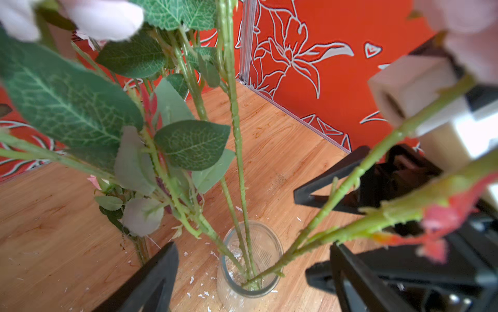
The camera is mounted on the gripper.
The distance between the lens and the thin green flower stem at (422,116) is 3.1 inches.
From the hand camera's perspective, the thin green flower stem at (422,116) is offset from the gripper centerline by 2.6 inches up.
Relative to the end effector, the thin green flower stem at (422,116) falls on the right.
